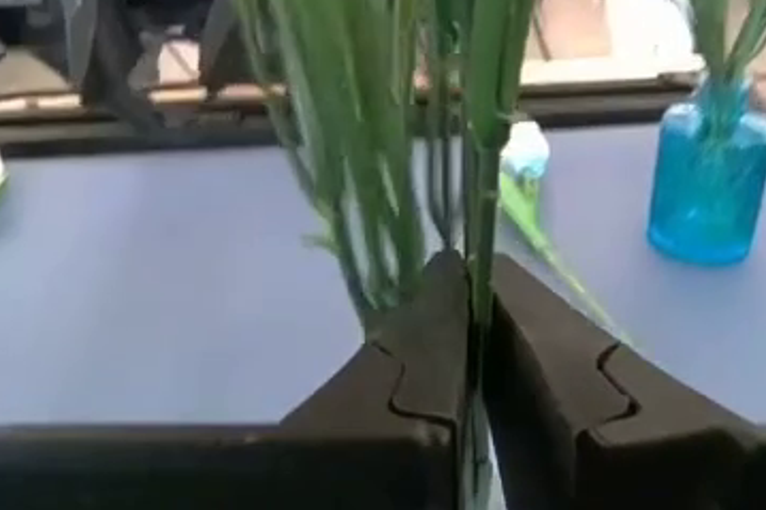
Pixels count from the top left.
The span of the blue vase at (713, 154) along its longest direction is 111 mm.
